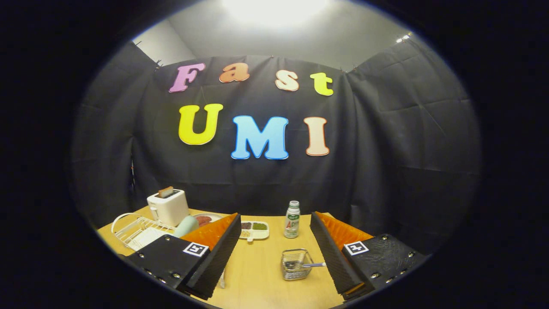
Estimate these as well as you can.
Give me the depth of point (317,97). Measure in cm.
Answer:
95.4 centimeters
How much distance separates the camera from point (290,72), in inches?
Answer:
36.1 inches
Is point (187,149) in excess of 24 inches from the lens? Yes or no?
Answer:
yes
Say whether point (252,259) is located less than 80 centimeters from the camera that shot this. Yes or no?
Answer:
yes
